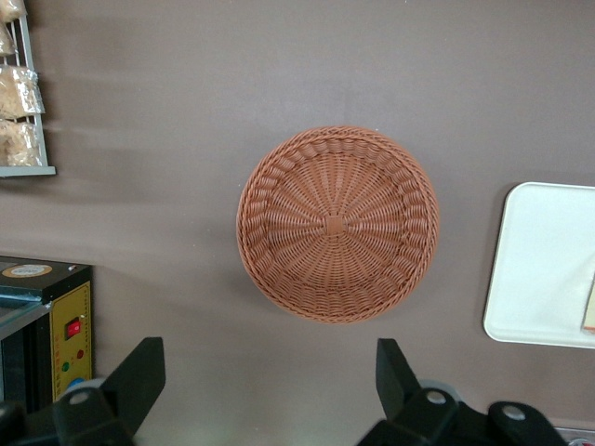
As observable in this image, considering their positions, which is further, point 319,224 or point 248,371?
point 248,371

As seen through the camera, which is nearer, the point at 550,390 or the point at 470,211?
the point at 470,211

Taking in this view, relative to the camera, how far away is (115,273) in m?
0.605

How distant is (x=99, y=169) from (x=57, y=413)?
55.6 centimetres

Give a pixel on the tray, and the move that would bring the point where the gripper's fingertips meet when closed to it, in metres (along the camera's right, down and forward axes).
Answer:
[539, 269], offset (0.401, 0.016, 0.418)

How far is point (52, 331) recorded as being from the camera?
51.2 cm

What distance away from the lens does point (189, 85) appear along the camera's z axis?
0.545 metres

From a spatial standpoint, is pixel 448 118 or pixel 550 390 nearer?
pixel 448 118

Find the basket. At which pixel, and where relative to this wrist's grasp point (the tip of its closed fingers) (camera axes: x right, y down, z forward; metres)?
[336, 223], offset (0.068, -0.059, 0.400)

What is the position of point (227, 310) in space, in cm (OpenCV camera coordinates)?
(-12.4, 14.1, 61.2)

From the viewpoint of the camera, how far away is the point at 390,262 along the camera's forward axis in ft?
1.861

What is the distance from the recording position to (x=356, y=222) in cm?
56.2

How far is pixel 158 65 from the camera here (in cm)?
54.1

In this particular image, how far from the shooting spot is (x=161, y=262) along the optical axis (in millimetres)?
599

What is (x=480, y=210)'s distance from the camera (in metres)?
0.568

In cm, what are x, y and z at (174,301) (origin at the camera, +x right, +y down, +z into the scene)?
(-21.4, 12.5, 61.1)

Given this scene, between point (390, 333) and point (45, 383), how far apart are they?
1.734 feet

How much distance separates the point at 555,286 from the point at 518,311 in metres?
0.071

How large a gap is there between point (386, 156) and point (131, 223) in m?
0.416
